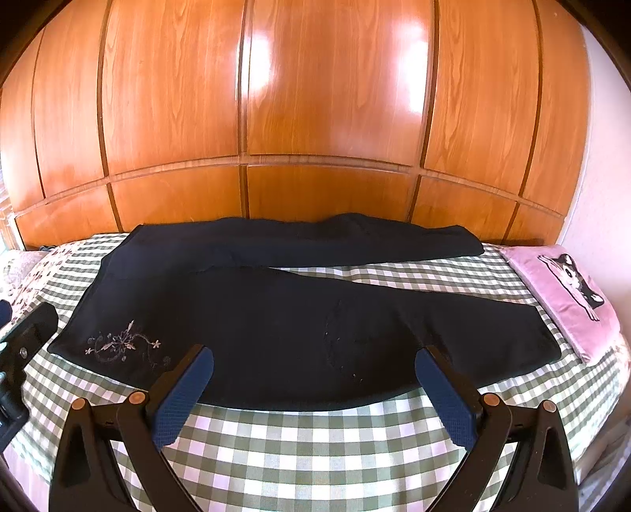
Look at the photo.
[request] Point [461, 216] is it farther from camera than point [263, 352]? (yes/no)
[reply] yes
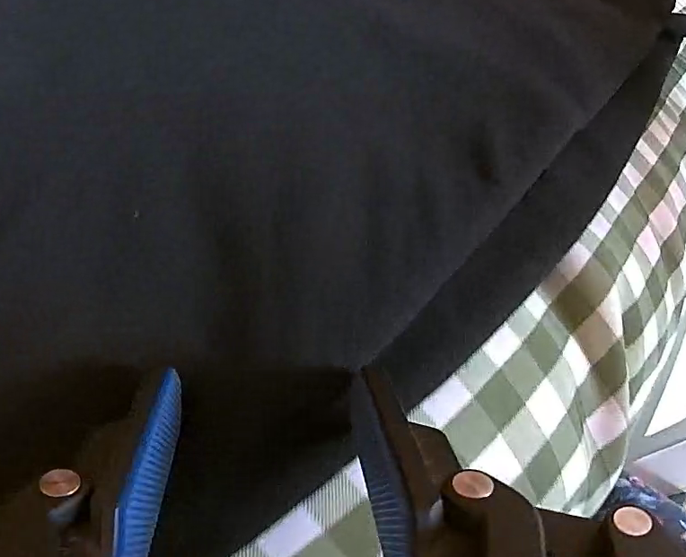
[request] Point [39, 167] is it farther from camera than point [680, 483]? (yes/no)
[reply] no
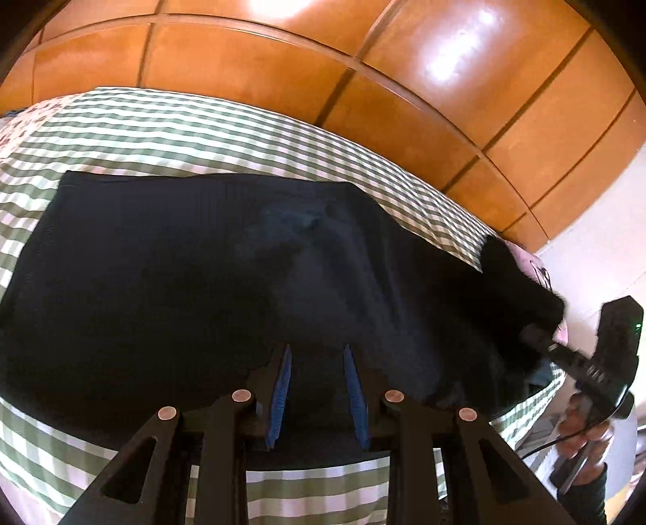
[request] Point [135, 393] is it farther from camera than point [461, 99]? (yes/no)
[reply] no
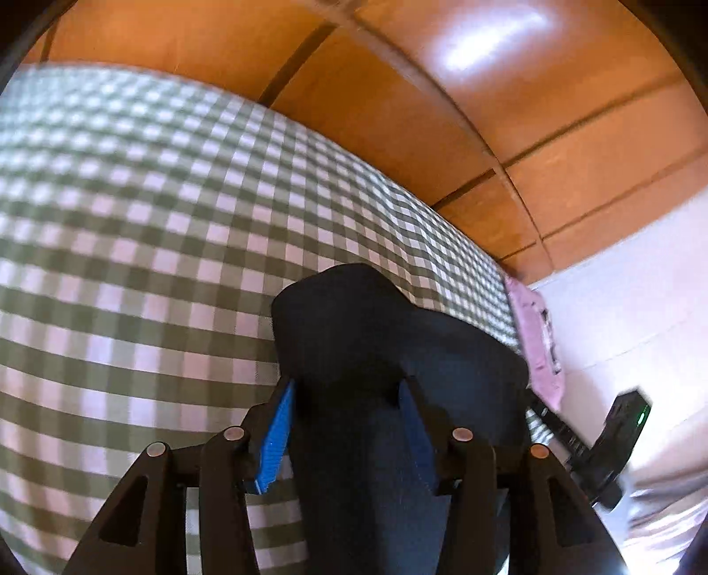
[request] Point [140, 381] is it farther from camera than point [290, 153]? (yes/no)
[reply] no
